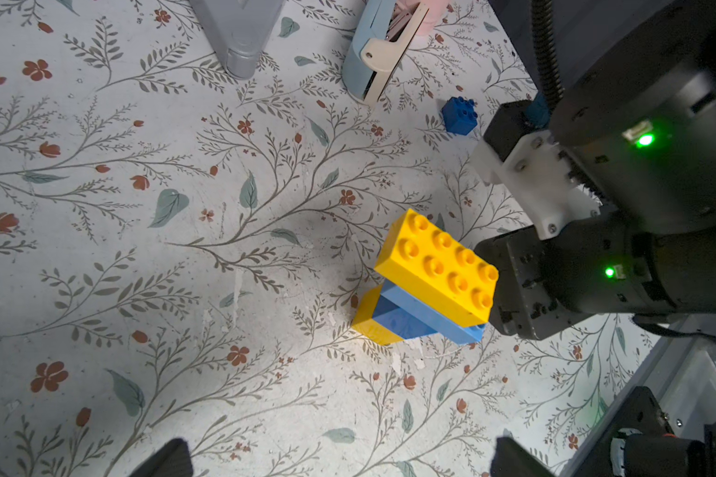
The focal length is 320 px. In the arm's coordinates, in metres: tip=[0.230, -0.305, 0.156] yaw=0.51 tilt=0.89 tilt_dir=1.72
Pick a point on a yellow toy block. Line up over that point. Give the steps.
Yellow toy block: at (424, 262)
Where the gripper would land: (258, 421)
Error right in the image ≈ 0.057 m
Error up in the image ≈ 0.075 m
Image right, in the arm's axes = (cos(yaw), sin(yaw)) = (cos(0.51), sin(0.51)) = (0.873, 0.488)
Image up, in the arm's axes = (-sin(yaw), cos(yaw)) = (-0.488, 0.873)
Move = error right × image right + error up × image up = 0.057 × (0.873, 0.488) + 0.075 × (-0.488, 0.873) = (0.013, 0.093) m
Goal = tip + move = (0.230, -0.305) + (0.013, 0.093) = (0.243, -0.212) m
Distance to move = √(0.013² + 0.093²) = 0.094 m
Lined up before moving (within 0.02 m)? 0.094 ≥ 0.02, so no
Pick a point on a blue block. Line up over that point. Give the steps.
Blue block: at (412, 305)
Where the gripper would land: (258, 421)
Error right in the image ≈ 0.065 m
Error up in the image ≈ 0.060 m
Image right, in the arm's axes = (cos(yaw), sin(yaw)) = (cos(0.51), sin(0.51)) = (0.873, 0.488)
Image up, in the arm's axes = (-sin(yaw), cos(yaw)) = (-0.488, 0.873)
Move = error right × image right + error up × image up = 0.065 × (0.873, 0.488) + 0.060 × (-0.488, 0.873) = (0.027, 0.084) m
Goal = tip + move = (0.230, -0.305) + (0.027, 0.084) = (0.257, -0.221) m
Distance to move = √(0.027² + 0.084²) = 0.088 m
Lined up before moving (within 0.02 m)? 0.088 ≥ 0.02, so no
